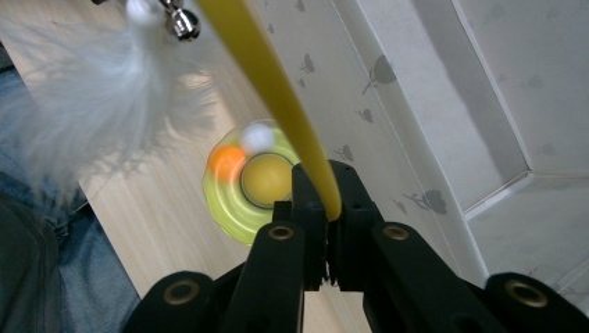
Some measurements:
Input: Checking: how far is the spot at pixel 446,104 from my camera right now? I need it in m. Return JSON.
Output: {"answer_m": 0.413}
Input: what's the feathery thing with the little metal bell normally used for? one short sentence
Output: It's normally used as a teaser toy for playing with a cat.
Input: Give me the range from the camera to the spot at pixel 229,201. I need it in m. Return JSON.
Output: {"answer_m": 0.168}
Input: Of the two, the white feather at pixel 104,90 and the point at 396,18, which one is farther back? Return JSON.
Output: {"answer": "point at 396,18"}
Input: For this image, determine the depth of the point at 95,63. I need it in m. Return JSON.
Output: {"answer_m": 0.341}
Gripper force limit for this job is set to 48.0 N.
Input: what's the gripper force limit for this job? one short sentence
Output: The gripper force limit is 48.0 N.
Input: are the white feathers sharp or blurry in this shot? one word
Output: Blurry
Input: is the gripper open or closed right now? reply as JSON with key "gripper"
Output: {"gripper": "closed"}
